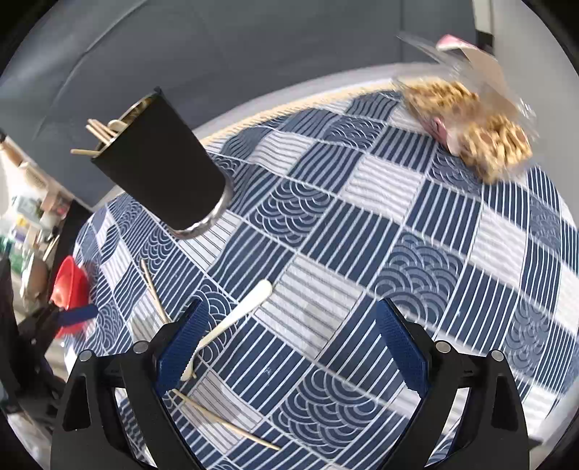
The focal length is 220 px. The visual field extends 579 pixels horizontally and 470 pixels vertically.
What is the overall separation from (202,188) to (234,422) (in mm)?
252

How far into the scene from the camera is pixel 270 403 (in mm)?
156

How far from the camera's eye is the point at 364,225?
0.203 meters

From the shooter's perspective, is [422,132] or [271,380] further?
[422,132]

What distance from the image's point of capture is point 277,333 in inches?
7.26

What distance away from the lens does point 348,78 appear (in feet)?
1.100

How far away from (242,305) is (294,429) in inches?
5.00

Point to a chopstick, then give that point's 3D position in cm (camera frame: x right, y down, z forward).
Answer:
[224,422], at (-6.2, 17.6, 15.5)

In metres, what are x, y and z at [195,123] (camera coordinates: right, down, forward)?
(-0.191, -0.239, 0.385)

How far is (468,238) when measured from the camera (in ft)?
0.533

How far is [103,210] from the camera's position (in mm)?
409

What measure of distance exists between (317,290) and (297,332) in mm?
41

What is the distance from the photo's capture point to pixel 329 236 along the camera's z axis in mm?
210

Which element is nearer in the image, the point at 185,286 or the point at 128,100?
the point at 185,286

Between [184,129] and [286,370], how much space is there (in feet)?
0.836

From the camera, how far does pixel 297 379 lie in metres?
0.161

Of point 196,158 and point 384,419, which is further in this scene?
point 196,158

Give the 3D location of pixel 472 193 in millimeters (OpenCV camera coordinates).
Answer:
(197, -50, 177)
